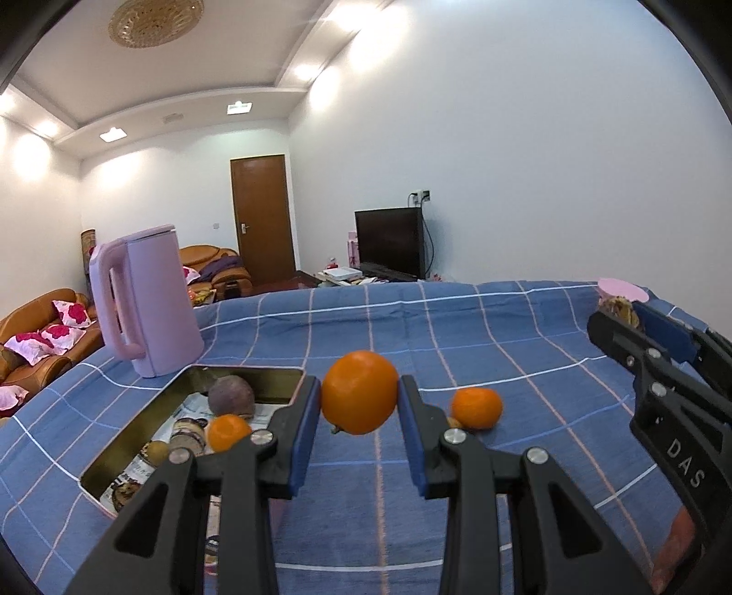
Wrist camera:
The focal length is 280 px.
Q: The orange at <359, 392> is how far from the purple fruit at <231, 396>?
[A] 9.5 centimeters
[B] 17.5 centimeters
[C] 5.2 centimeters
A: [B] 17.5 centimeters
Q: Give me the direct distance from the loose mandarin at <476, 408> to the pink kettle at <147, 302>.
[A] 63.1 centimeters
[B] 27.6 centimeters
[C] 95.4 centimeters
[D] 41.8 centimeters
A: [D] 41.8 centimeters
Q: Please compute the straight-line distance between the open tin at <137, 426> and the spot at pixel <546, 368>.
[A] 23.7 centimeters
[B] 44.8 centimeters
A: [B] 44.8 centimeters
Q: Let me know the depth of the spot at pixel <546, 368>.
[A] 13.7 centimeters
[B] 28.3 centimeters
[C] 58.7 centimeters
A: [B] 28.3 centimeters
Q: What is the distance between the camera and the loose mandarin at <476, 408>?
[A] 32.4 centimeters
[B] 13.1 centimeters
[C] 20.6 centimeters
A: [C] 20.6 centimeters
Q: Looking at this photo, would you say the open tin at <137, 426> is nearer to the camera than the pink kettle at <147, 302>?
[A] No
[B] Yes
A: [B] Yes
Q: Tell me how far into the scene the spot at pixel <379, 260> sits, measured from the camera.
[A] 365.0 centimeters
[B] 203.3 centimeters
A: [B] 203.3 centimeters
